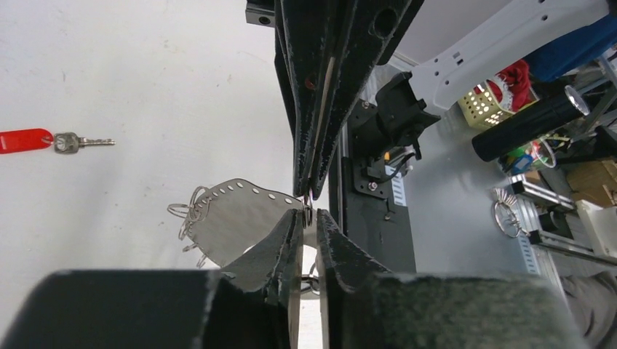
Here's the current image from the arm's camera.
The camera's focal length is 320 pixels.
Prompt: Suppose the small metal key at x=67, y=142 is slid to the right in the camera's view while the gripper stays still. Relative to the gripper, is the small metal key at x=67, y=142 moving away from it or toward it?
Response: Toward it.

Prompt: A card covers exactly one half of the image, left or right. Which half must it be if the red-headed key at x=35, y=138 is showing?
Response: Right.

Prompt: If the gripper must move toward the small metal key at x=67, y=142, should it shift left or right in the camera image?
Response: Left.

